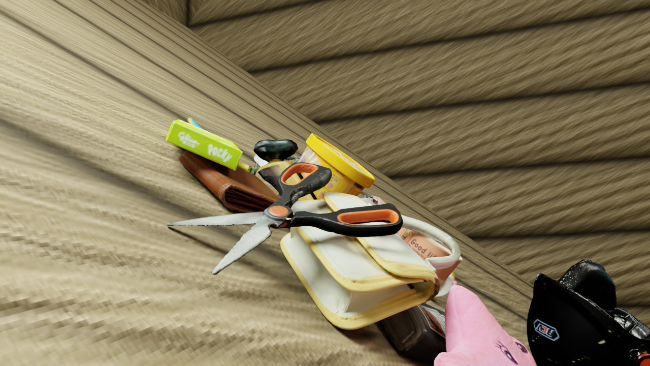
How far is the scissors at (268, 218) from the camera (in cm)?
45.9
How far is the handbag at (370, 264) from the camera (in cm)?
50.8
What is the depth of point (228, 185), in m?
0.57
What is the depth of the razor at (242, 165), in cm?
70.3
